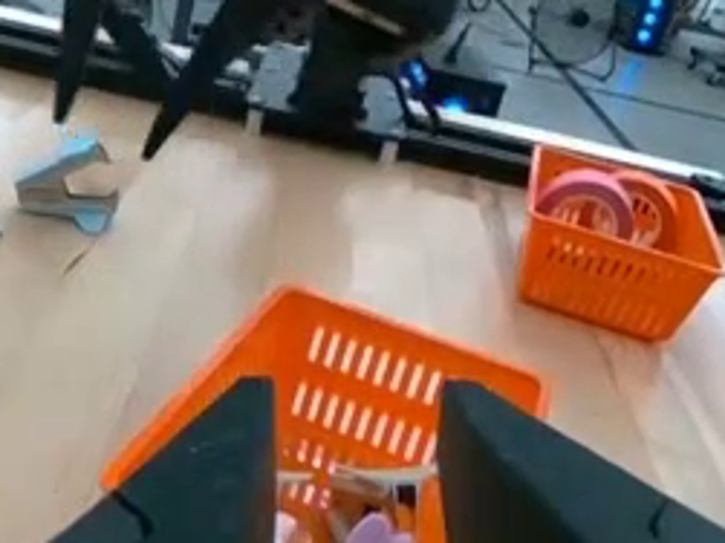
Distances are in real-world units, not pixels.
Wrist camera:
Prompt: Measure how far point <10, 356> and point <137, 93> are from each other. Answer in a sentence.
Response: The real-world distance between point <10, 356> and point <137, 93> is approximately 15.0 in.

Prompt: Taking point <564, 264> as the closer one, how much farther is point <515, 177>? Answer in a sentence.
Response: The difference in camera distance, point <515, 177> minus point <564, 264>, is 8.4 in.

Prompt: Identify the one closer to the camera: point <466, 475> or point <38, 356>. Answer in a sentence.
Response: Measured from the camera, the closer of point <466, 475> and point <38, 356> is point <466, 475>.

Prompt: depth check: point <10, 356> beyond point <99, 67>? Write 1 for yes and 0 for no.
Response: 0

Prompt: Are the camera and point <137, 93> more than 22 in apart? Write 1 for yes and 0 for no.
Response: 1

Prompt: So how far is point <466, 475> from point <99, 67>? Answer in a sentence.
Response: Point <466, 475> and point <99, 67> are 26.7 in apart.

